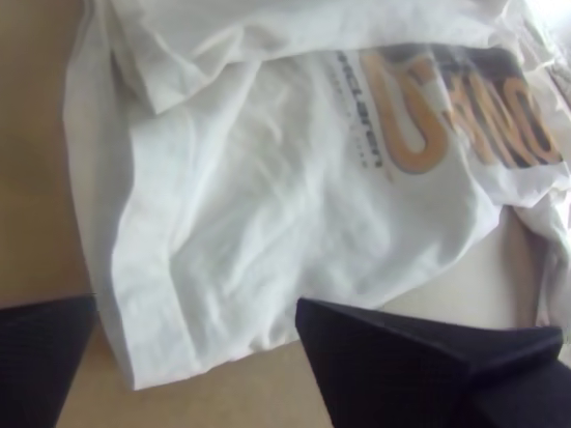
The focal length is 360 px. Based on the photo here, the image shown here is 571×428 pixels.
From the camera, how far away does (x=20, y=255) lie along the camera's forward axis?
0.438ft

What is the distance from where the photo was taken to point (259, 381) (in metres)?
0.169

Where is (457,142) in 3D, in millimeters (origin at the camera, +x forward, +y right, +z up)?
(234, 127, 50)

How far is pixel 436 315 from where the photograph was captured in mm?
229

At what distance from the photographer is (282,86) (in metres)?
0.218

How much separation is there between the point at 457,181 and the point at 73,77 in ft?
0.827

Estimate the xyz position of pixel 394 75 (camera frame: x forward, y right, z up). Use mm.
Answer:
(267, 93, 110)

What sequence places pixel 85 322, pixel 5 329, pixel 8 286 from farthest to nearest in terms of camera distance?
pixel 8 286 > pixel 85 322 > pixel 5 329

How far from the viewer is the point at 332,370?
91mm

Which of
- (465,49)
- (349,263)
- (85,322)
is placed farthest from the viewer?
(465,49)

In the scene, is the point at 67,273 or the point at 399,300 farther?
the point at 399,300

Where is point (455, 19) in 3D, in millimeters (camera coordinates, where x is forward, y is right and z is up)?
(289, 182, 186)

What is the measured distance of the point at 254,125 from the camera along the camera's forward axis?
20.1 centimetres

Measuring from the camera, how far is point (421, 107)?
24.8 cm

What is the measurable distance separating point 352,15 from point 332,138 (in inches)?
3.53

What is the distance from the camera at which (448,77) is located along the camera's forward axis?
0.310m

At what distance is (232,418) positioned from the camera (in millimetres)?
159

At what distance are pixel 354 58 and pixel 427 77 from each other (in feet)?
0.201

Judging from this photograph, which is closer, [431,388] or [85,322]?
[431,388]

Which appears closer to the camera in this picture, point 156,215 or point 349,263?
point 156,215

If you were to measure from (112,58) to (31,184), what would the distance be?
0.089 metres

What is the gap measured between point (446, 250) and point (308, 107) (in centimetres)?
13.0

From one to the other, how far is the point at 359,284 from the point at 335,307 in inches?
4.54
